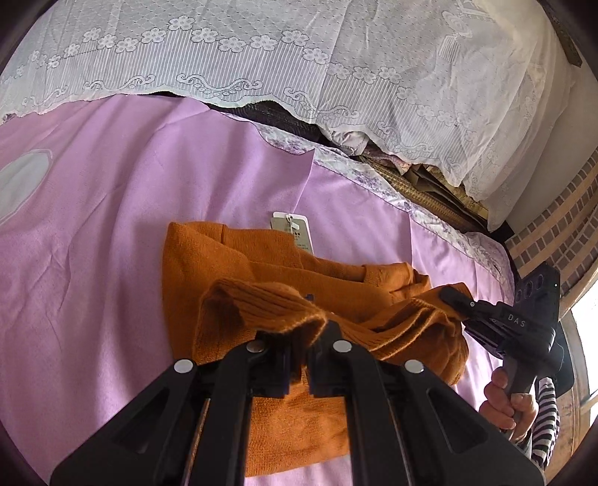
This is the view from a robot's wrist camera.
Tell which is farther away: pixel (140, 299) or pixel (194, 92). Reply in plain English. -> Of pixel (140, 299) and pixel (194, 92), the camera is farther from pixel (194, 92).
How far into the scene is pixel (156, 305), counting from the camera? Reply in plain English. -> The distance between the lens and pixel (156, 305) is 14.2 cm.
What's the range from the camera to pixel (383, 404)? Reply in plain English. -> The range from the camera to pixel (383, 404) is 5.0 cm.
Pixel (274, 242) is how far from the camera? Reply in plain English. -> From the lens, pixel (274, 242) is about 22.1 cm away.
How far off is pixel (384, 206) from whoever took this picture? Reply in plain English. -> The depth at pixel (384, 206) is 39.9 cm.
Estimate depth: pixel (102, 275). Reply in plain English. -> From the lens, pixel (102, 275) is about 13.1 cm away.
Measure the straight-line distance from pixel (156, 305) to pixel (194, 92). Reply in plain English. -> As the crow flies, pixel (156, 305) to pixel (194, 92) is 41.7 cm.
